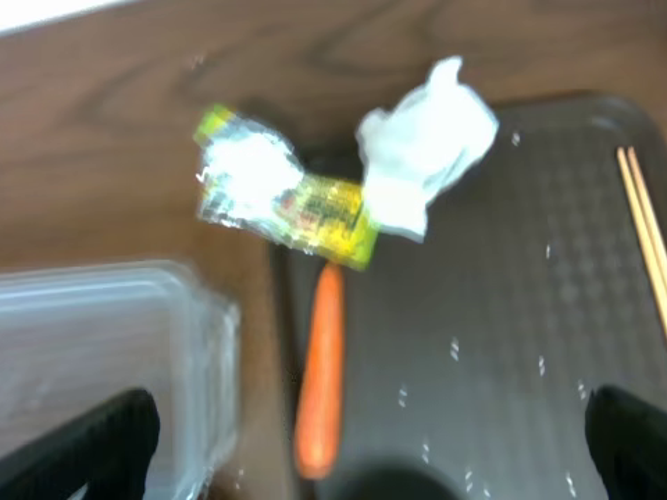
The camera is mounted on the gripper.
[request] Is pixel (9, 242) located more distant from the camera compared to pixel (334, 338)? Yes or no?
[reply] Yes.
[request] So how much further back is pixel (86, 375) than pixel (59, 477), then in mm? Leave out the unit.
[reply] 279
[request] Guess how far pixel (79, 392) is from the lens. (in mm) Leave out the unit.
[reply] 347
